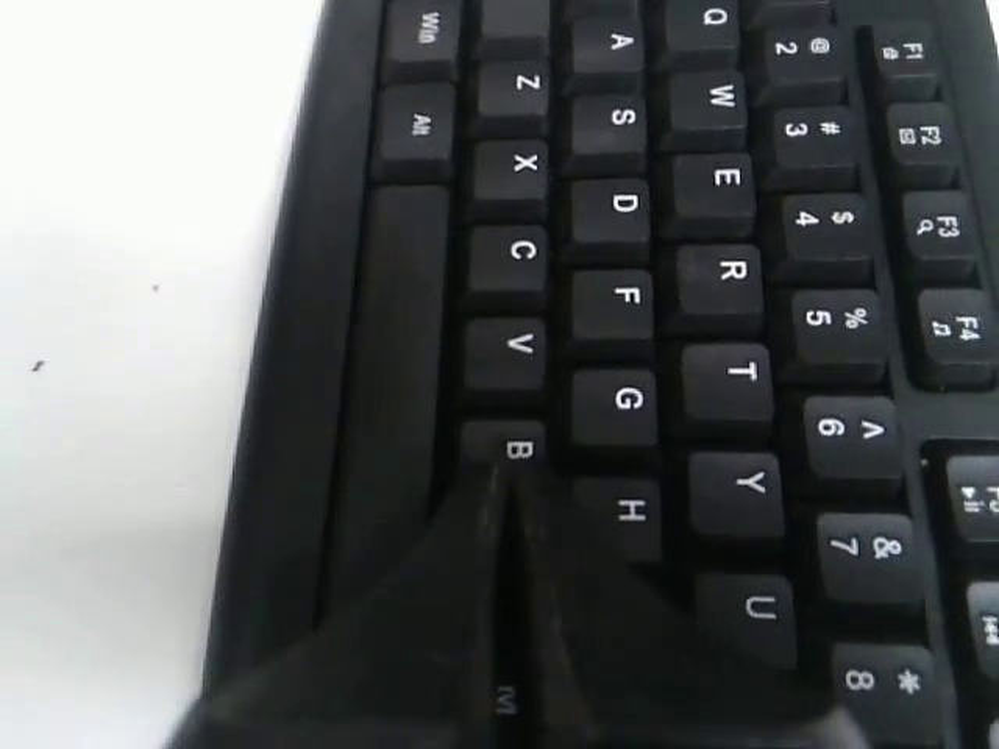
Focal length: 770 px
Determine if the end effector, advanced 0.05 meters along its pointing direction, would still be short of the keyboard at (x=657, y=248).
[A] No
[B] Yes
Answer: A
Relative to my fingertips, how far to the side is the keyboard?
[A] 0.028 meters left
[B] 0.028 meters right
Answer: B
